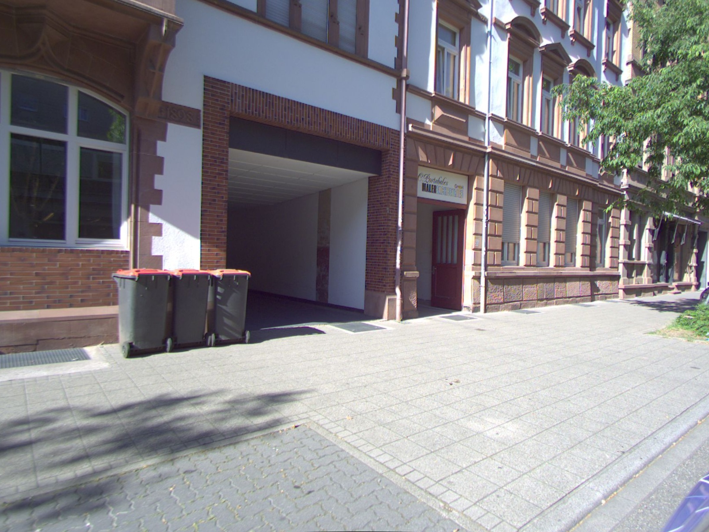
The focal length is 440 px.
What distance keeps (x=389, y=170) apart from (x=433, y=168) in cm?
162

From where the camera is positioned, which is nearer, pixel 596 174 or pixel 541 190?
pixel 541 190

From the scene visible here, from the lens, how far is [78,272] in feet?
19.7

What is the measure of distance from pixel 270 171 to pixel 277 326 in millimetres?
3595

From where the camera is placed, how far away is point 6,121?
6.21 meters

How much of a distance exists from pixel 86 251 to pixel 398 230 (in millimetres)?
5788

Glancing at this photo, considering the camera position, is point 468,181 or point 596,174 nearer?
point 468,181

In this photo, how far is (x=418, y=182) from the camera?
10208 mm

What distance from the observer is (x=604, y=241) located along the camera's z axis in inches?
672

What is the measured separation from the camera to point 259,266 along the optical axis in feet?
47.5

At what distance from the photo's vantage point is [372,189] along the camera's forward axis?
9824mm

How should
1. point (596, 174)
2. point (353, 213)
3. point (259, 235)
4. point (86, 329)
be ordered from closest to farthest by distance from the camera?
point (86, 329) < point (353, 213) < point (259, 235) < point (596, 174)

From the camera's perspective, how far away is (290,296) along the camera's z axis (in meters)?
12.9

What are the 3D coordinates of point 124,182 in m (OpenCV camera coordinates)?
(-3.34, -1.17, 6.45)

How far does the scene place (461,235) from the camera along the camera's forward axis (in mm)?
11579

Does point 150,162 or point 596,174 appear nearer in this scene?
point 150,162

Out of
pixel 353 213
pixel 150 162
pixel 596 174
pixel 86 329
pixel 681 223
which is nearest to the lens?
pixel 86 329

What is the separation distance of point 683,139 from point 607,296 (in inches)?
381

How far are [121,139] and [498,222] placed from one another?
29.4ft

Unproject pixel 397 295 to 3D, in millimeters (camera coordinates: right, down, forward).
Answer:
(938, 617, 9488)

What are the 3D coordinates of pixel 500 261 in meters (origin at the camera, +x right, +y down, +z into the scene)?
(3.96, -0.11, 11.83)

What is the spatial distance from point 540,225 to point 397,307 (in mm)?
6619

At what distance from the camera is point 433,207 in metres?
12.6
